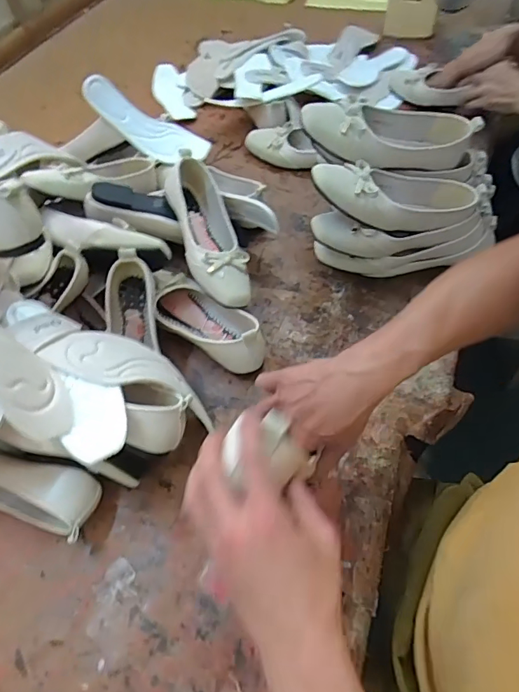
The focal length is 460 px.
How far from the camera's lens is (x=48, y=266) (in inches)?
24.90

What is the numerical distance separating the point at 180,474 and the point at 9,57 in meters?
1.295

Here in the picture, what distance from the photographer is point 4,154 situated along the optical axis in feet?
2.178

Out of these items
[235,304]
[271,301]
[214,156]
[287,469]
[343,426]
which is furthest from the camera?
[214,156]

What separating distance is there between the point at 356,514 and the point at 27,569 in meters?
0.389

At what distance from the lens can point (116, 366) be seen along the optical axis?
53.2 cm

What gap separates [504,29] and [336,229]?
649mm

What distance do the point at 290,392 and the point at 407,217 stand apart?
0.315 meters

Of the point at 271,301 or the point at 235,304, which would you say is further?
the point at 271,301

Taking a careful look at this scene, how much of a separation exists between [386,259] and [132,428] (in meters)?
0.419

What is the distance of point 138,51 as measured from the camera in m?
1.282

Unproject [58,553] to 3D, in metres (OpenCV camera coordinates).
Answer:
(-0.237, 0.244, 0.541)

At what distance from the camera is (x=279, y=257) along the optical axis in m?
0.765

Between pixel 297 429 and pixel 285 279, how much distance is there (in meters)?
0.344

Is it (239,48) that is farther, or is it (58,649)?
(239,48)

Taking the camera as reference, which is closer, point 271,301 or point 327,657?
point 327,657

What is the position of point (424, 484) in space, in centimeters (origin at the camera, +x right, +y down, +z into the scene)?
(24.2, 20.3, 67.5)

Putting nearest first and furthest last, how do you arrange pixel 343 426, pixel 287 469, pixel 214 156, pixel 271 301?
pixel 287 469
pixel 343 426
pixel 271 301
pixel 214 156

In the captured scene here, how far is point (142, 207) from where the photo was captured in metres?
0.707

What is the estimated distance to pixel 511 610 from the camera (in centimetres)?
32.5

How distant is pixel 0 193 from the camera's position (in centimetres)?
45.7

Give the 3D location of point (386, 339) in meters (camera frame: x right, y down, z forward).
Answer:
(0.122, -0.006, 0.441)

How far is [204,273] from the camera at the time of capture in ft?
2.055
